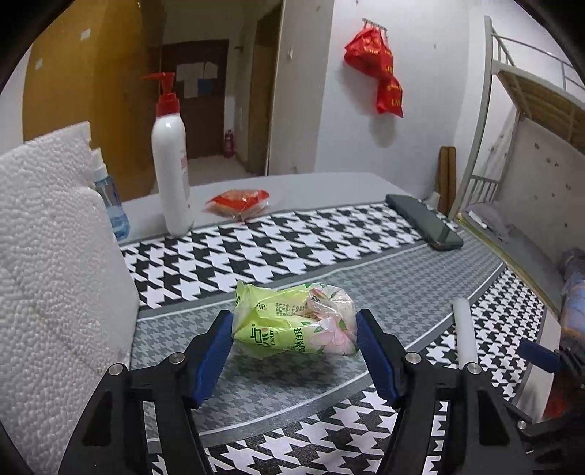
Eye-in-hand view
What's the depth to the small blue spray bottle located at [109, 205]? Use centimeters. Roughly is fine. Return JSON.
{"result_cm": 22}
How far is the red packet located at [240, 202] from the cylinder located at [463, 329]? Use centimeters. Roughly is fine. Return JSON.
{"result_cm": 30}
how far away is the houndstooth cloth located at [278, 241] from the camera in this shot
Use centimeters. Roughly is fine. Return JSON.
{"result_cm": 27}
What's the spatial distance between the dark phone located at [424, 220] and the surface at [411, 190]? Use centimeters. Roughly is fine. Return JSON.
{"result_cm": 178}
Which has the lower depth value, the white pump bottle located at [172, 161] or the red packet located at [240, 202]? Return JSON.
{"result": "white pump bottle"}
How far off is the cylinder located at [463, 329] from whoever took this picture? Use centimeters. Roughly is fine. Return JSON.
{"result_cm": 16}
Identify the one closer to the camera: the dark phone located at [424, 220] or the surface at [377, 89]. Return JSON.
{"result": "dark phone located at [424, 220]"}
